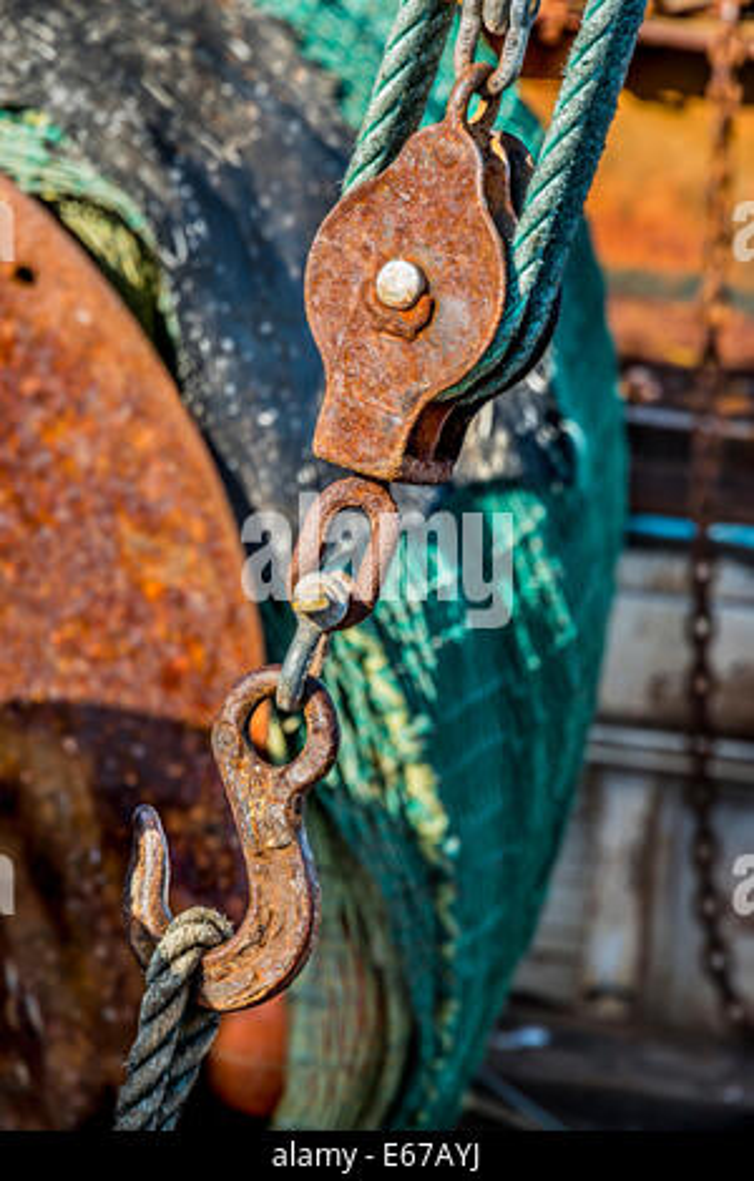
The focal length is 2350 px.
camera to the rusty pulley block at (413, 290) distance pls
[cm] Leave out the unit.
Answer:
131.4
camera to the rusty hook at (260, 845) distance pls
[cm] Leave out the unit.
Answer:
135.4
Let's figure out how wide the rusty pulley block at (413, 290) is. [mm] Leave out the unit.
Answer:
110
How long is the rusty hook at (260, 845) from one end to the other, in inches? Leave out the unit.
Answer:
7.9
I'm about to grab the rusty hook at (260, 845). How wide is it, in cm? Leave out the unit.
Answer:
10.6
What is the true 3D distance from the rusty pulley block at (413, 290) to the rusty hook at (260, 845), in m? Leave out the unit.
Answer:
0.330
